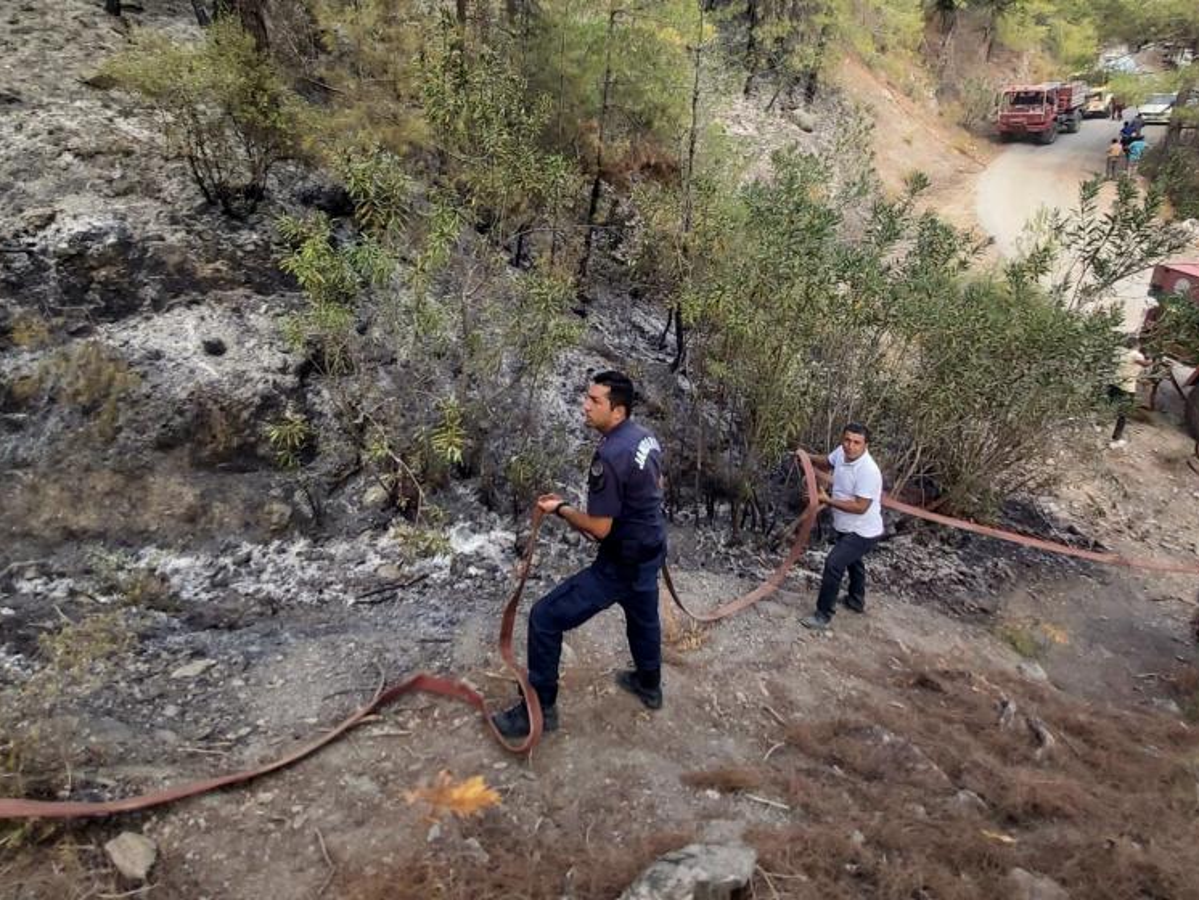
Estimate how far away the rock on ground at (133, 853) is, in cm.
270.3
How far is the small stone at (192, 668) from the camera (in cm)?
386.3
